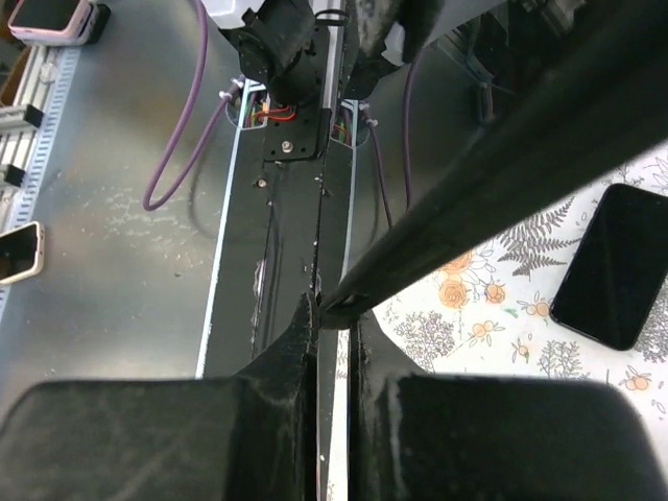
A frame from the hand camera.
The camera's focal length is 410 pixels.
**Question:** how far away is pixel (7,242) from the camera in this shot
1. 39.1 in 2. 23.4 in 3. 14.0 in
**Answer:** 2.

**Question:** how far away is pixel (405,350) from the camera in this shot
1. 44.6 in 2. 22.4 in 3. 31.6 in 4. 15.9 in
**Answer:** 4.

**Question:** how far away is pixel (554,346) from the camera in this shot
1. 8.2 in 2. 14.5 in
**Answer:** 2.

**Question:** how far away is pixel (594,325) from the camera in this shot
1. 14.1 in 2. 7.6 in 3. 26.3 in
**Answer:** 1.

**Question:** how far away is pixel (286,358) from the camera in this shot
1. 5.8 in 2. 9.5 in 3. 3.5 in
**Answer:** 3.

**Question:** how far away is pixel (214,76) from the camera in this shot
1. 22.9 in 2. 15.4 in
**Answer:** 1.

